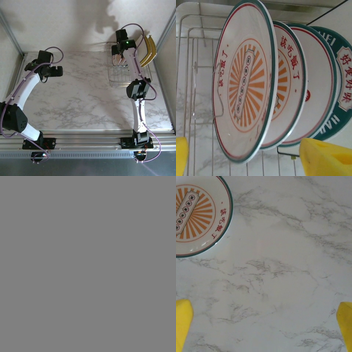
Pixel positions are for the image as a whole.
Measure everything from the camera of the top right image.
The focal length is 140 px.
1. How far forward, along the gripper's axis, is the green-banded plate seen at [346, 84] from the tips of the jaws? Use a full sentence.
The forward offset of the green-banded plate seen at [346, 84] from the gripper's fingertips along the gripper's axis is 9.2 cm.
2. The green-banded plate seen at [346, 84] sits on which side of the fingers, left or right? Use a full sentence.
The side of the gripper that the green-banded plate seen at [346, 84] is on is the right.
